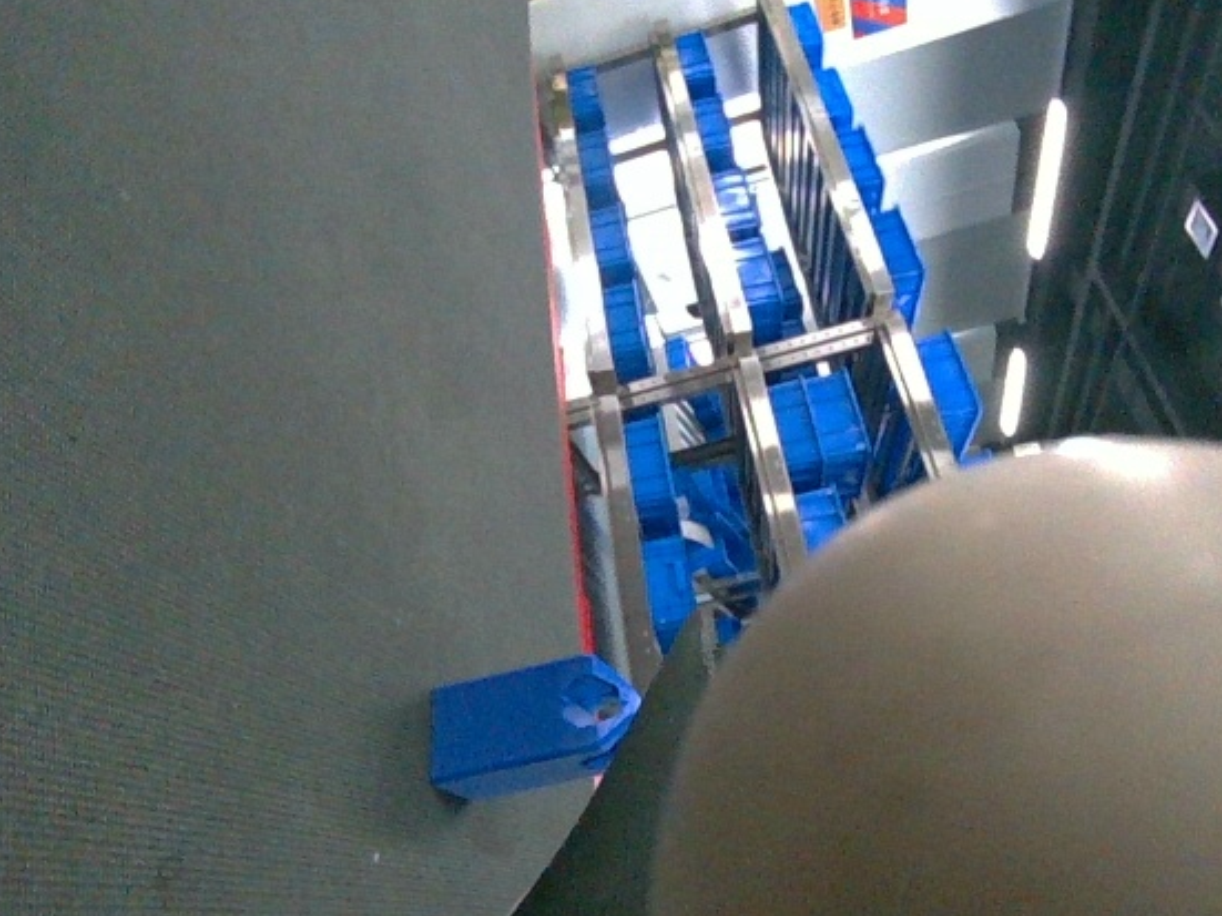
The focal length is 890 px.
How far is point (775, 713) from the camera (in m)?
0.08
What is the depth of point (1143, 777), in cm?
6.4
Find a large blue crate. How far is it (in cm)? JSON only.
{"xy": [542, 726], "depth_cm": 40.0}
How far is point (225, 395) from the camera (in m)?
0.35
